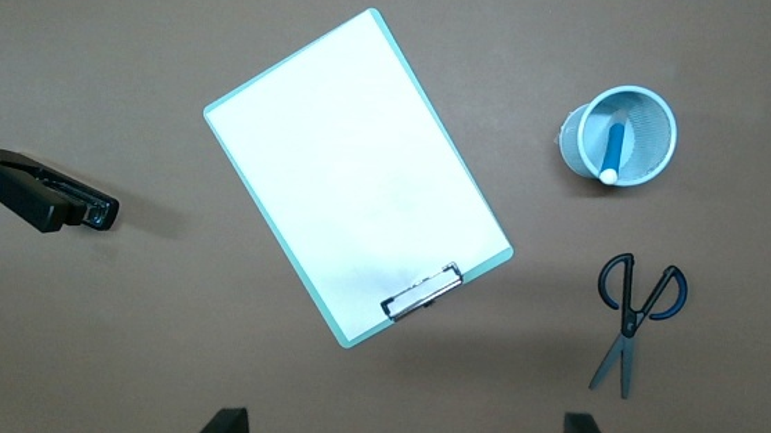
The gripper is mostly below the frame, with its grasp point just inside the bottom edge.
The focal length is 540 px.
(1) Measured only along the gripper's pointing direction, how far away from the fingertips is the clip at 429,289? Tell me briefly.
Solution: 42.3 centimetres.
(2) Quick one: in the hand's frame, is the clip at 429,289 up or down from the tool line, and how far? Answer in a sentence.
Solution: Move 5.4 centimetres down.
